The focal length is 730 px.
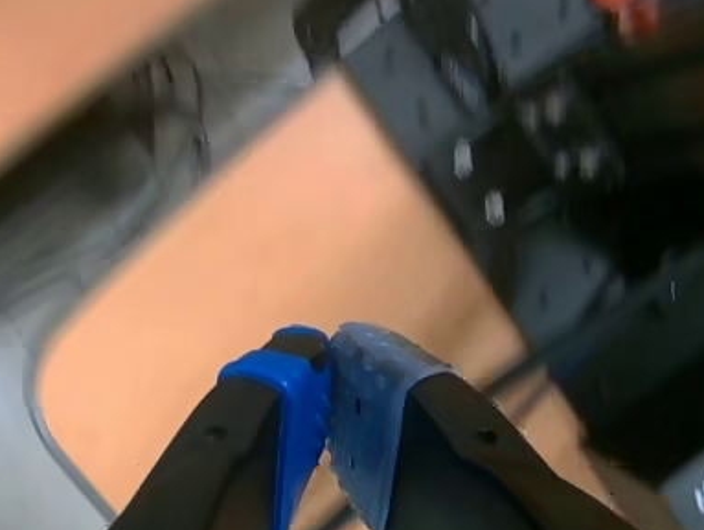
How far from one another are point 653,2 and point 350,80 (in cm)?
15.7

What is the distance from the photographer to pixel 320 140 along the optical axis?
0.386 metres

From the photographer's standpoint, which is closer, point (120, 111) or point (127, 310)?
point (127, 310)

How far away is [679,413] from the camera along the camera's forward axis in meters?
0.396

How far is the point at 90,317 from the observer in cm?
36.5

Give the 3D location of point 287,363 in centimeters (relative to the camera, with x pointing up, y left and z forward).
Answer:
(-1.5, 1.0, 11.2)

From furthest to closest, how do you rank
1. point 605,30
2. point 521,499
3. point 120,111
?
point 120,111, point 605,30, point 521,499

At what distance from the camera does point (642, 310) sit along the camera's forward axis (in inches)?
16.66

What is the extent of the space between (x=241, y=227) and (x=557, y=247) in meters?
0.172

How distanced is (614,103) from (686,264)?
0.086 metres

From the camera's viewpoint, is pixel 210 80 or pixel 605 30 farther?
pixel 210 80

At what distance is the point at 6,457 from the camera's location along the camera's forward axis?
3.383 feet

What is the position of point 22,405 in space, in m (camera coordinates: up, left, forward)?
(-0.212, 0.498, 1.033)

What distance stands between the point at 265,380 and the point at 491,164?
0.305 m

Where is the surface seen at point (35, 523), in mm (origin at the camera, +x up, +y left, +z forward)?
(-400, 488, 1041)

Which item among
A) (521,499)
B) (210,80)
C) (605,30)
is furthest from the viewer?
(210,80)

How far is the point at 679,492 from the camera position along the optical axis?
14.05 inches

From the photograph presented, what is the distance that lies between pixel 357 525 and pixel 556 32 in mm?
283

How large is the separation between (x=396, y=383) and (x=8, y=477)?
1111mm

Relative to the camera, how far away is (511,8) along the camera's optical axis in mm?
388

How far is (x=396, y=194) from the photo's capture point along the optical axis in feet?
1.304

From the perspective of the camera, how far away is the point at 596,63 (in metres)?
0.381

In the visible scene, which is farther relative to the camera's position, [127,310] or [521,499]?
[127,310]
